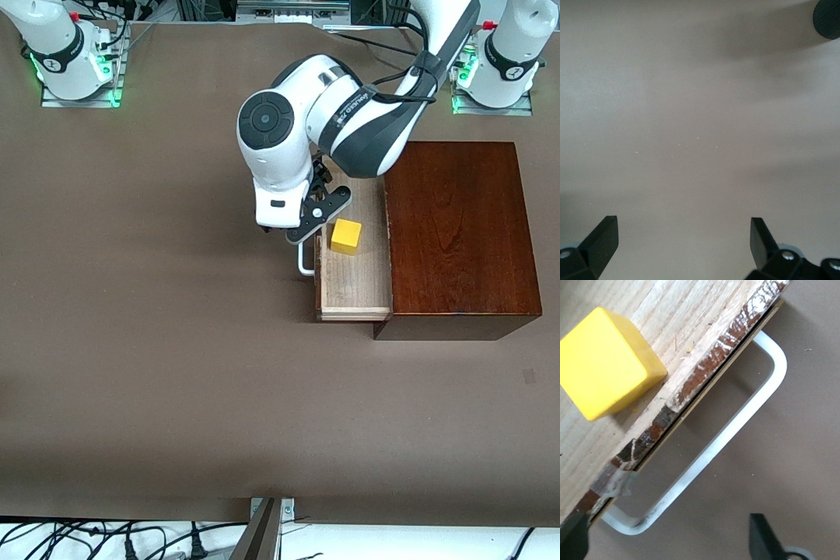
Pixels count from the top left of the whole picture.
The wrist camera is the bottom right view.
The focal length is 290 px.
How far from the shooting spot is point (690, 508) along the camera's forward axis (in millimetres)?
353

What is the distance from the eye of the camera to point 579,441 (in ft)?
0.755

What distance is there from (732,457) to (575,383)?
0.210 metres

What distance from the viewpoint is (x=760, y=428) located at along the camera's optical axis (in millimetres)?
322

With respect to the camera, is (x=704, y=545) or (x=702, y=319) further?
(x=704, y=545)

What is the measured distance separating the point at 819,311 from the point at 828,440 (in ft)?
0.445

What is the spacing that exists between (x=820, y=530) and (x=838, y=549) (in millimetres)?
29

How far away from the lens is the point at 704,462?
194mm

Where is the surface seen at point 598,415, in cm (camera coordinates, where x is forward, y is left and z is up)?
(17.1, 6.2, 0.3)

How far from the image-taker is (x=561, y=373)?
0.169 metres

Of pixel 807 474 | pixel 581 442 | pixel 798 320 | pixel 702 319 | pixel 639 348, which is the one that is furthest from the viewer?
pixel 807 474

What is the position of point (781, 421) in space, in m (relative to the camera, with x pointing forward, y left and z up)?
(0.318, -0.090, -0.001)

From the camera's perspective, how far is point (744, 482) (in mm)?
336

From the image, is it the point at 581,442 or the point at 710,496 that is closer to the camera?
the point at 581,442

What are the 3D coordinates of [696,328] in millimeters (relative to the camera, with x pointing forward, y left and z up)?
(199, 2, 64)

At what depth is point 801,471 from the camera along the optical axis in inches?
12.74

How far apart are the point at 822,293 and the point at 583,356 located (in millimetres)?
248

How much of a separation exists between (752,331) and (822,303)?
196 millimetres

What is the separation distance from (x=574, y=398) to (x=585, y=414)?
11mm

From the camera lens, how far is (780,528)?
0.339 m

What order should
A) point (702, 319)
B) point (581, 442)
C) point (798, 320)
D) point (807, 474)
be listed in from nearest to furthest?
point (702, 319)
point (581, 442)
point (798, 320)
point (807, 474)

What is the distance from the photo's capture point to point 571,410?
0.225 meters
